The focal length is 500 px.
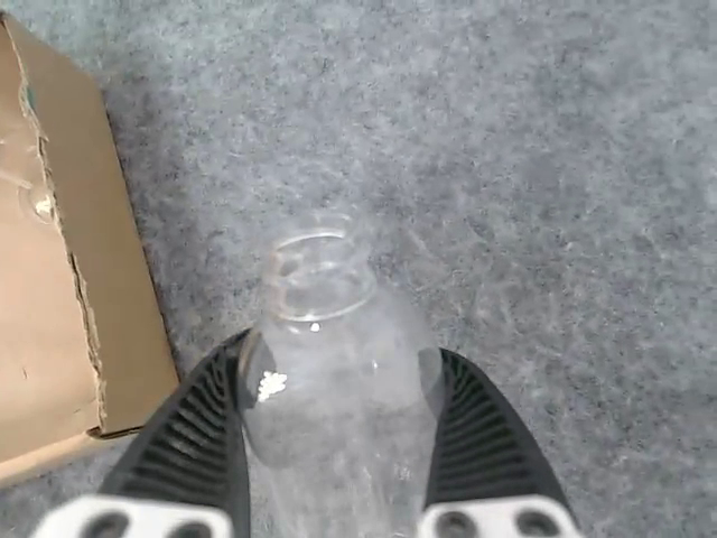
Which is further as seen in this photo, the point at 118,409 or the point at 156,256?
the point at 156,256

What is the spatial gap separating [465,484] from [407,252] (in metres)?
0.127

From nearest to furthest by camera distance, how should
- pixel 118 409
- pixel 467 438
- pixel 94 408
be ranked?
pixel 467 438
pixel 118 409
pixel 94 408

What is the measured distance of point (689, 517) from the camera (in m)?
0.171

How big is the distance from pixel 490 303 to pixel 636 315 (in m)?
0.052

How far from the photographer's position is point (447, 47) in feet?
0.718

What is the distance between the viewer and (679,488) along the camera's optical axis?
0.173m

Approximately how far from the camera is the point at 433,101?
21.6 centimetres

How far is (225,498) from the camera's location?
0.086 m

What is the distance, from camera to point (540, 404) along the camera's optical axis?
0.185 metres

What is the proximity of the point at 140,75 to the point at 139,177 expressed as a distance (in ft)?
0.172

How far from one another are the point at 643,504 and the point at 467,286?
96mm

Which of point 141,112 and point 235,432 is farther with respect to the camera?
point 141,112

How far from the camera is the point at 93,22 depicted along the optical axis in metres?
0.257

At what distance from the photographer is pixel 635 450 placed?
0.178 meters

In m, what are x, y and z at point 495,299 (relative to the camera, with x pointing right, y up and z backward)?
(0.049, -0.012, -0.195)

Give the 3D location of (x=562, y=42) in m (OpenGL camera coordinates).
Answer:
(0.080, 0.094, -0.210)

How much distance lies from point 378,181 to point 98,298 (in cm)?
11.5

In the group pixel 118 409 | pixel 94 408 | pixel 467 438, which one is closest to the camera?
pixel 467 438

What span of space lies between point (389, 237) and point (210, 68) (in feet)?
0.396

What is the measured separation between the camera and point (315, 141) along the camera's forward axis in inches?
8.76

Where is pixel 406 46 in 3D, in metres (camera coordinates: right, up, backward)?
(0.016, 0.098, -0.223)

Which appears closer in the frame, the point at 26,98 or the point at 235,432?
the point at 235,432
